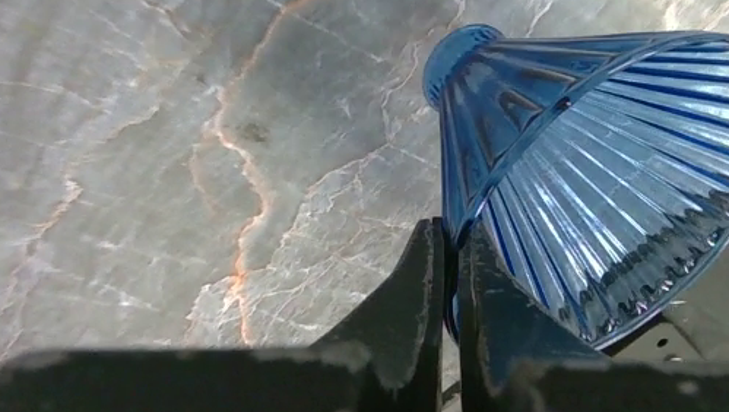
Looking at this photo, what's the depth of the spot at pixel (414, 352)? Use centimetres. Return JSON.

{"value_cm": 7.6}

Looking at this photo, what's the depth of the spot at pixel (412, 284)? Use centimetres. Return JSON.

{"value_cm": 10.2}

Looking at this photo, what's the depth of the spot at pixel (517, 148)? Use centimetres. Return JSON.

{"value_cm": 12.1}

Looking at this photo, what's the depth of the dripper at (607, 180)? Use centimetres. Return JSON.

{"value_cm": 16.8}

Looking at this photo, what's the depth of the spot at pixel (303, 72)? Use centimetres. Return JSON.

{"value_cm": 21.2}

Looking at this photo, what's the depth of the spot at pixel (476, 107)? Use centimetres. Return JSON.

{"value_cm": 14.4}

